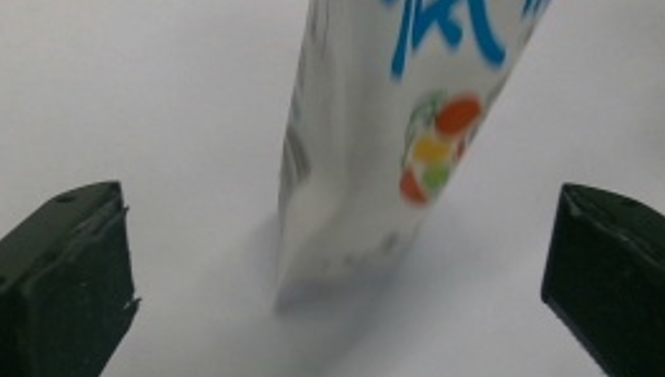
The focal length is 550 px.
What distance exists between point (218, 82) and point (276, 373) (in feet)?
0.465

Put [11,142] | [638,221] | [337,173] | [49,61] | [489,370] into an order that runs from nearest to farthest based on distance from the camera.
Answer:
[638,221] → [337,173] → [489,370] → [11,142] → [49,61]

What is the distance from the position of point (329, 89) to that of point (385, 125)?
1.6 cm

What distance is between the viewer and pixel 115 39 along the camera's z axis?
0.263 m

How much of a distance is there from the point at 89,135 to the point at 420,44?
15.3 cm

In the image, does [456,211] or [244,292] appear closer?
[244,292]

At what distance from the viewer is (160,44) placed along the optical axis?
0.266 m

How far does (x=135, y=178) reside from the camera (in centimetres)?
20.9

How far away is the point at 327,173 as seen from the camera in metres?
0.149

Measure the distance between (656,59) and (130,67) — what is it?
293 mm

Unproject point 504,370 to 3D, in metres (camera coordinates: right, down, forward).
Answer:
(0.058, 0.061, 0.183)

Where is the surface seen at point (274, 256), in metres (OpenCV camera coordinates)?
(-0.021, 0.025, 0.196)

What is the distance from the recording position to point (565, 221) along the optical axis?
0.283ft

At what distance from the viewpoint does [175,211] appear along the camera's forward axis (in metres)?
0.202

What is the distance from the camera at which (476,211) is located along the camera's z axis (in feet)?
0.750

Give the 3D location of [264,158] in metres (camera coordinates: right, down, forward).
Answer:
(-0.029, -0.012, 0.228)

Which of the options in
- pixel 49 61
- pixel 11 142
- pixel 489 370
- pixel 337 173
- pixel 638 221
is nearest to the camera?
pixel 638 221

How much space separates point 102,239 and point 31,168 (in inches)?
5.51

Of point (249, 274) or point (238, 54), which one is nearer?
point (249, 274)

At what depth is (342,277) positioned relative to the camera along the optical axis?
0.632ft

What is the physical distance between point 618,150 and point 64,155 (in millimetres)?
249

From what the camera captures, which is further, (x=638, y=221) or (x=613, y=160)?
(x=613, y=160)

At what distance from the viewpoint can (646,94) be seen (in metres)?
0.307
